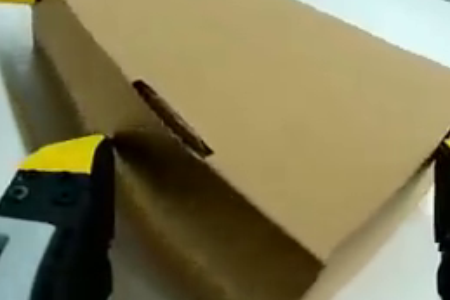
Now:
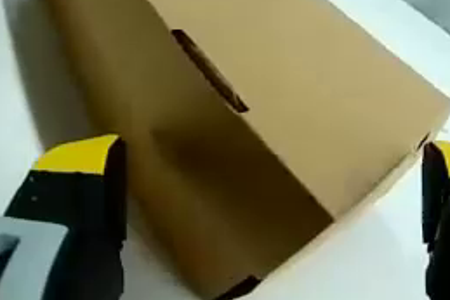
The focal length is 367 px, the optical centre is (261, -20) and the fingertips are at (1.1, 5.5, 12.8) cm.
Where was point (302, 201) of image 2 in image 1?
[289, 245]
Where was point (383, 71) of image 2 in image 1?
[392, 77]
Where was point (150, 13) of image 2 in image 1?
[113, 76]
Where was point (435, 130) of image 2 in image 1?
out of view
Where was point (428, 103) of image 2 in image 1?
out of view
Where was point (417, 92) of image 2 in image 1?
[438, 82]
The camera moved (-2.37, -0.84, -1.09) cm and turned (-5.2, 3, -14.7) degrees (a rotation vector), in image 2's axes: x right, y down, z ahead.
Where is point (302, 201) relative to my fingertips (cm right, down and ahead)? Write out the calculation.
Match in image 1: (289, 245)
Lens distortion: too large to triangulate
Estimated depth ≈ 8.4 cm
Right of the camera ≈ 1.1 cm
Down from the camera ≈ 5.9 cm
From the fingertips = (right, down, depth) - fingertips = (1.1, 5.9, 8.4) - (1.1, 5.5, 12.8) = (0.0, 0.4, -4.4) cm
Is that point where the fingertips would close? maybe
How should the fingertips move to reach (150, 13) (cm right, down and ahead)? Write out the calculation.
Match in image 1: (113, 76)
Lens distortion: too large to triangulate
Estimated depth ≈ 13.7 cm
Right of the camera ≈ -4.3 cm
Down from the camera ≈ 1.3 cm
From the fingertips = (right, down, depth) - fingertips = (-4.3, 1.3, 13.7) - (1.1, 5.5, 12.8) = (-5.4, -4.2, 0.9) cm
Is that point where the fingertips would close? no
